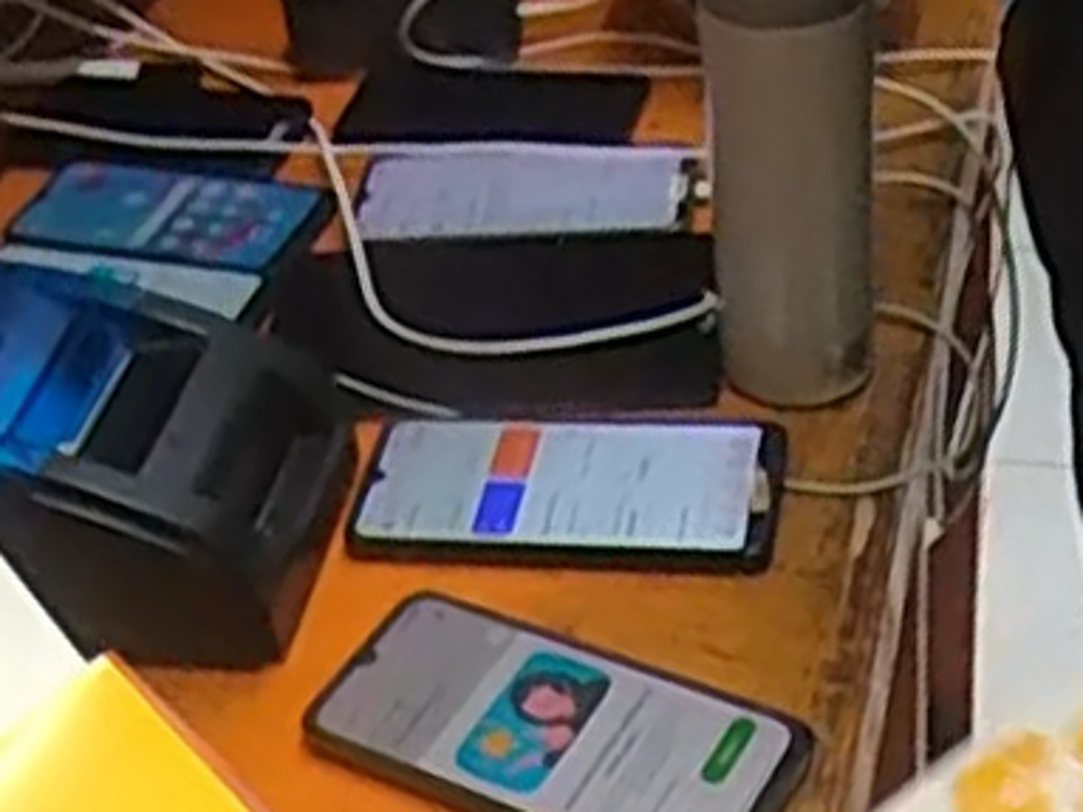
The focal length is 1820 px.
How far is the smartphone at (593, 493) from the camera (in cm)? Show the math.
Edge pixels: (361, 482), (780, 499)
True size across the view ≈ 17.1 cm
Size in the image = √((780 - 361)² + (499 - 482)²) = 419 px
Distance from the camera = focal length · true size / size in the image = 1820 · 17.1 / 419 = 74.3 cm
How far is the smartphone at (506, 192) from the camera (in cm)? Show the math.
Edge pixels: (357, 197), (693, 185)
True size across the view ≈ 16.9 cm
Size in the image = √((693 - 357)² + (197 - 185)²) = 336 px
Distance from the camera = focal length · true size / size in the image = 1820 · 16.9 / 336 = 91.5 cm
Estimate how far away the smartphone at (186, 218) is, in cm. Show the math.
Edge pixels: (29, 202), (312, 235)
True size across the view ≈ 14.9 cm
Size in the image = √((312 - 29)² + (235 - 202)²) = 285 px
Distance from the camera = focal length · true size / size in the image = 1820 · 14.9 / 285 = 95.2 cm
